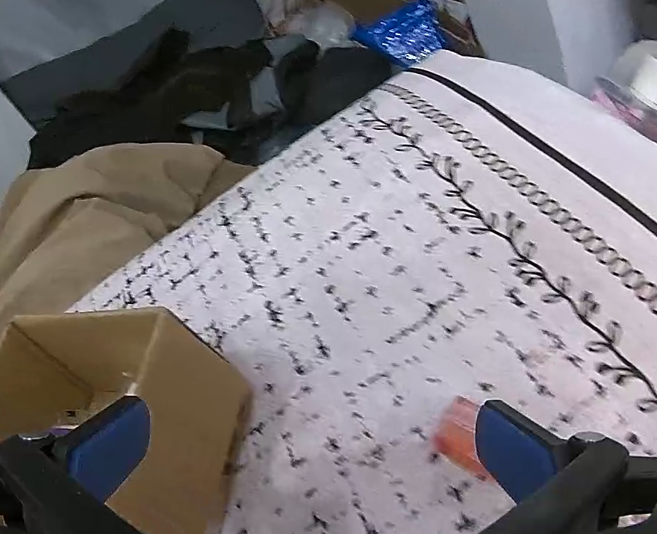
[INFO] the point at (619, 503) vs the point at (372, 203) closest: The point at (619, 503)
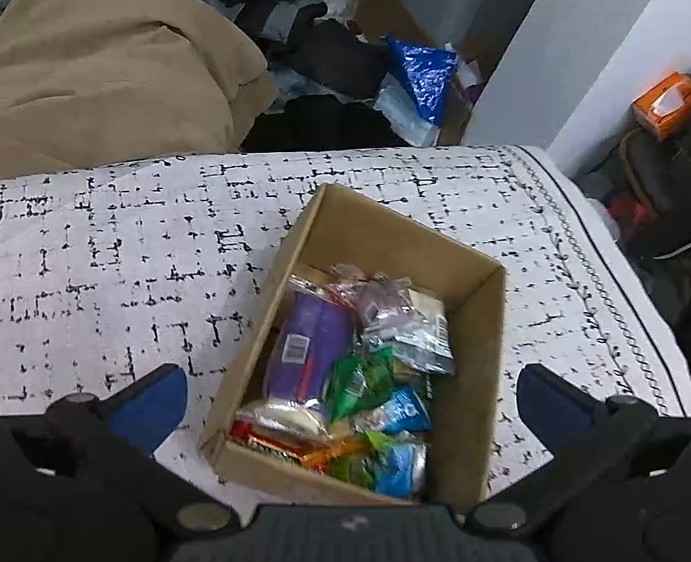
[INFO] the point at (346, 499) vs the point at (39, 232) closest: The point at (346, 499)
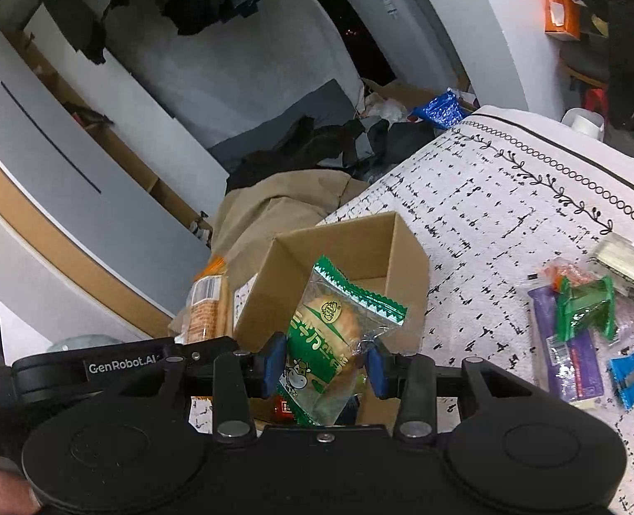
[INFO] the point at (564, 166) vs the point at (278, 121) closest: The point at (564, 166)
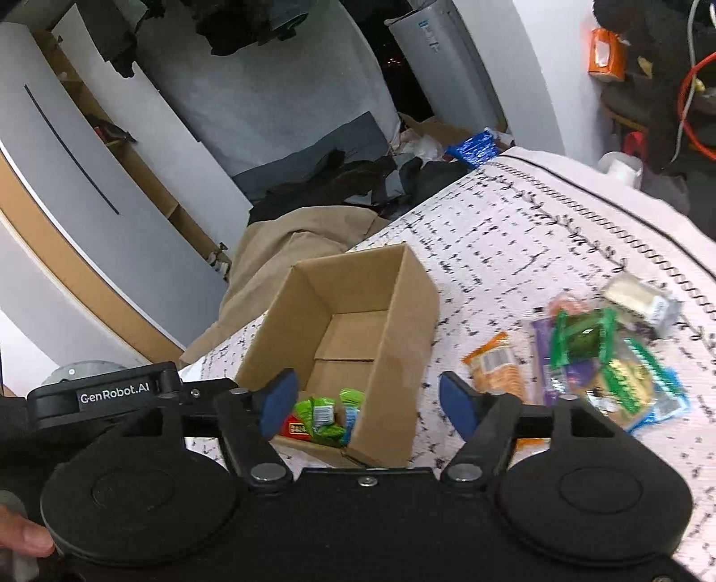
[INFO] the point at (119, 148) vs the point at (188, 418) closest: The point at (188, 418)
